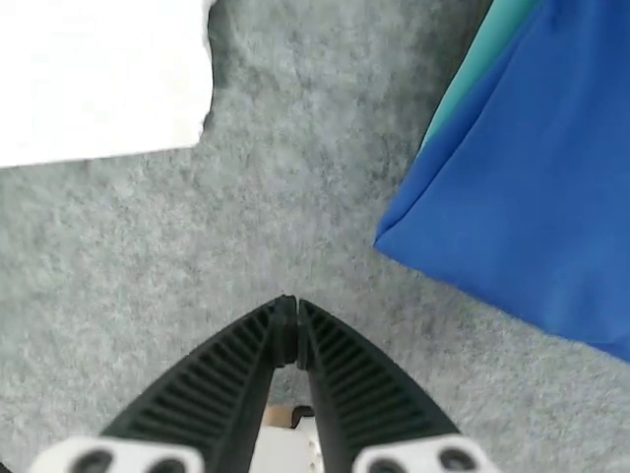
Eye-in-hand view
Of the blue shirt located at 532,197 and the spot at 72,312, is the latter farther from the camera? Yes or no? Yes
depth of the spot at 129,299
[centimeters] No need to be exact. 25 cm
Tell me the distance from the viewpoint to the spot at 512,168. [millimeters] 160 mm
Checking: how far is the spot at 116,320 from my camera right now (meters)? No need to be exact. 0.25 m
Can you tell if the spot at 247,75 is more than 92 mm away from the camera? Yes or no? Yes
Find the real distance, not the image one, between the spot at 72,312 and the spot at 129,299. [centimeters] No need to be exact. 3 cm
